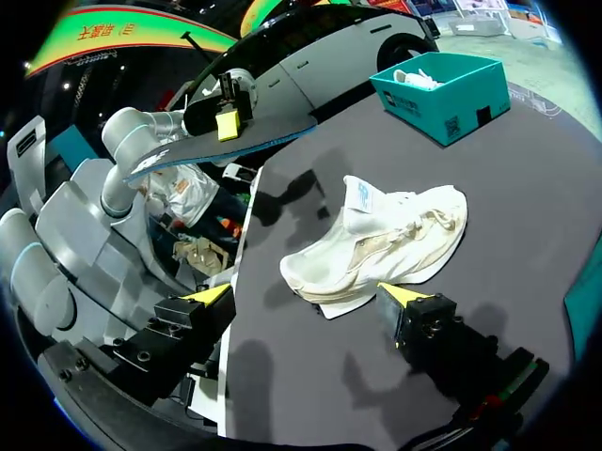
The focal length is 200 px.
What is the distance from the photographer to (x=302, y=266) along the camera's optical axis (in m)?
0.26

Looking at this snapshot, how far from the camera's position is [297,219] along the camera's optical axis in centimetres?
51.8

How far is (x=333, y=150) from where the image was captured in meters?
0.64

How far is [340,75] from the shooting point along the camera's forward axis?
2.05 metres

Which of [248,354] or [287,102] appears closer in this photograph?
[248,354]

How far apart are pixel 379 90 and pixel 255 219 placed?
2.022 feet

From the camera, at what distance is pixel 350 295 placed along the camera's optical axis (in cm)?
24.9

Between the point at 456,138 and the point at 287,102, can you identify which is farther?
the point at 287,102

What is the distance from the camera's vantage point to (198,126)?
10.25 inches

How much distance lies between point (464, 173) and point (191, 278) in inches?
51.26

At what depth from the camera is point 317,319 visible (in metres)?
0.30

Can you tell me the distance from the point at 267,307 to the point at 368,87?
9.072 feet

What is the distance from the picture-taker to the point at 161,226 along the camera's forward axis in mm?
1845

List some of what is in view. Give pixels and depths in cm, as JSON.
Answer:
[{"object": "shoe", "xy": [386, 241], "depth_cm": 21.3}, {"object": "held insole", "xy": [229, 144], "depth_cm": 18.5}]

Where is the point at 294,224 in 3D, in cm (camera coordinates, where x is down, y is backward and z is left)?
(2.0, -51.3, 2.7)

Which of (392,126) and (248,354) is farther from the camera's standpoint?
(392,126)

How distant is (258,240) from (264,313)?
244 mm

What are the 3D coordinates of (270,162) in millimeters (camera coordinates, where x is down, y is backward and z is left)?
(-280, -990, 180)
